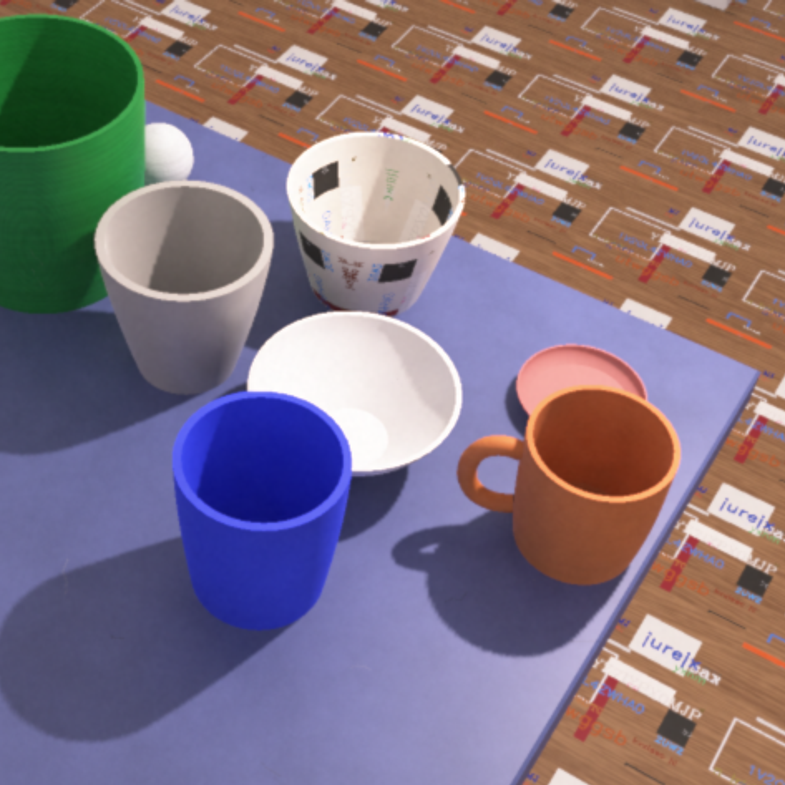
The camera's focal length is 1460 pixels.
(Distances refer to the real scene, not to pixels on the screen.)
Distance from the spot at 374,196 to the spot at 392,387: 5.5 inches
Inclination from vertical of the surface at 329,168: 11°
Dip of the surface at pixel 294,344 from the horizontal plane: 59°
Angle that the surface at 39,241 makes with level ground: 87°
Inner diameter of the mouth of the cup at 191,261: 3.3 inches
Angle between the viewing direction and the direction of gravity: 42°
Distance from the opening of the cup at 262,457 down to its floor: 3.4 inches
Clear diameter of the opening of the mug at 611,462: 2.6 inches
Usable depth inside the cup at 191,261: 3.5 inches
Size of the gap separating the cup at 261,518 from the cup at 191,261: 2.6 inches
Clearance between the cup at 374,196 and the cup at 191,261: 1.2 inches
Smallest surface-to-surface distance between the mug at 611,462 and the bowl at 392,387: 0.6 inches
